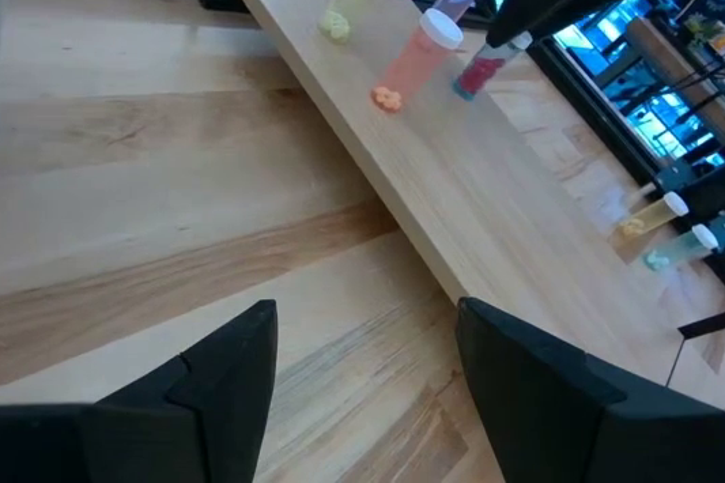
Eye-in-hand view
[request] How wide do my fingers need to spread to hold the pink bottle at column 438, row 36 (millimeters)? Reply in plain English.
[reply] To fit around the pink bottle at column 438, row 36, the fingers should spread 24 mm.
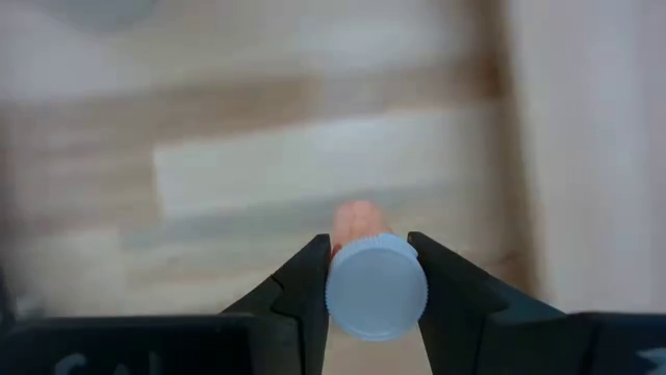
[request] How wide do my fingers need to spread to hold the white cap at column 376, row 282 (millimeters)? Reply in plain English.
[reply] To fit around the white cap at column 376, row 282, the fingers should spread 25 mm.
